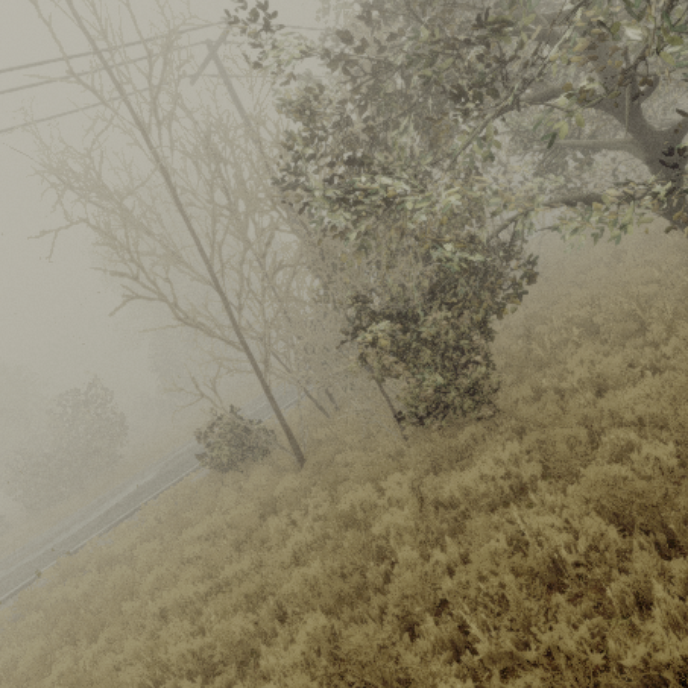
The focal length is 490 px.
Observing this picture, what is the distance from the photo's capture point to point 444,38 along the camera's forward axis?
8.10m

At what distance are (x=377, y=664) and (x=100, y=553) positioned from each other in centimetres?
1075

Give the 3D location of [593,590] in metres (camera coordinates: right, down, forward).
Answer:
(2.45, 2.44, 4.96)

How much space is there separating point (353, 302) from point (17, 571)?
1554 cm

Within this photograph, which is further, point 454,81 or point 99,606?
point 99,606

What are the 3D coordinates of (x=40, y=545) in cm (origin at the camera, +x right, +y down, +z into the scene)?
(-1140, 756, 1761)

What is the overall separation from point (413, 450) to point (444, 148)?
6254 millimetres

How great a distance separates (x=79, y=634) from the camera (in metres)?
8.68

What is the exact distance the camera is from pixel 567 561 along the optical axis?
5.07 m

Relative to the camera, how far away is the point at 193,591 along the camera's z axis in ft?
26.2

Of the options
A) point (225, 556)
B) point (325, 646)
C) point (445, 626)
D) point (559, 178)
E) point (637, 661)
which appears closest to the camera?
point (637, 661)

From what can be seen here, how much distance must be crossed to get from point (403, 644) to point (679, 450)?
4.21 metres

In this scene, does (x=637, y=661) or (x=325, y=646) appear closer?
(x=637, y=661)

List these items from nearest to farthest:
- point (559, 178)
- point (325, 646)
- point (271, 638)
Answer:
point (325, 646) < point (271, 638) < point (559, 178)

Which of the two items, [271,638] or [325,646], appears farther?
[271,638]

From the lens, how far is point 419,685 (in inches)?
173

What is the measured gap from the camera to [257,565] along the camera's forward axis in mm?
8101

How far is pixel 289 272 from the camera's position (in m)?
14.0

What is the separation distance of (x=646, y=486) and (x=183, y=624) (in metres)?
6.18

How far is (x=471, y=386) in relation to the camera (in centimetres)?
862

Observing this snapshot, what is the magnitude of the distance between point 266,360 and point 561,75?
965 centimetres

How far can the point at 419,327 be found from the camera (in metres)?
9.37

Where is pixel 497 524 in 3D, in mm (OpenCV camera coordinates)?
(1765, 2100, 5751)
